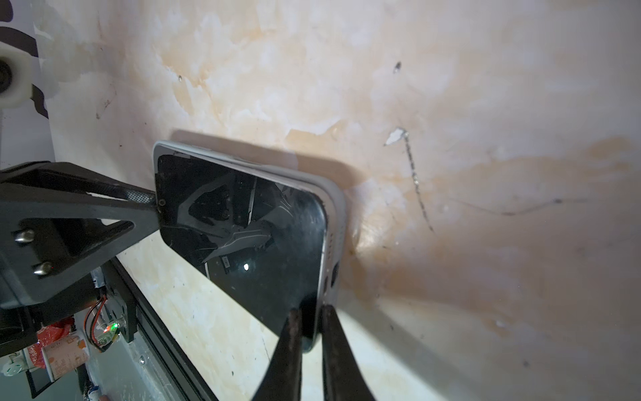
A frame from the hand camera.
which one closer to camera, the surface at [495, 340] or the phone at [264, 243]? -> the surface at [495, 340]
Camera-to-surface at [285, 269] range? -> roughly 9.8 centimeters
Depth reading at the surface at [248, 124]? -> roughly 11.9 centimeters
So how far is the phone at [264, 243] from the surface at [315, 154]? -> roughly 4.4 centimeters
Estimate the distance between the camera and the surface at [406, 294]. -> roughly 8.5 centimeters
